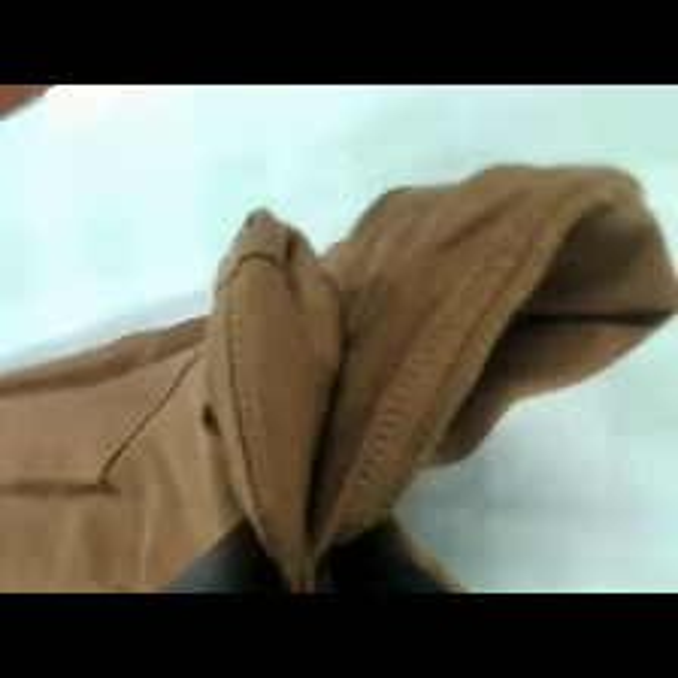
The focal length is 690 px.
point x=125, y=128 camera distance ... 30.9 centimetres.
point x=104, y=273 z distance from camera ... 32.3 centimetres.
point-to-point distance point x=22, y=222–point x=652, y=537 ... 31.4 centimetres.
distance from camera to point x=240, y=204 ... 27.4 centimetres.
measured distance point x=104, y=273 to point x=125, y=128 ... 6.5 centimetres.
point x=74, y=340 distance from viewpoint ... 33.7 centimetres.
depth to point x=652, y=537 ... 19.7 centimetres.
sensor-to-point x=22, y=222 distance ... 35.6 centimetres.
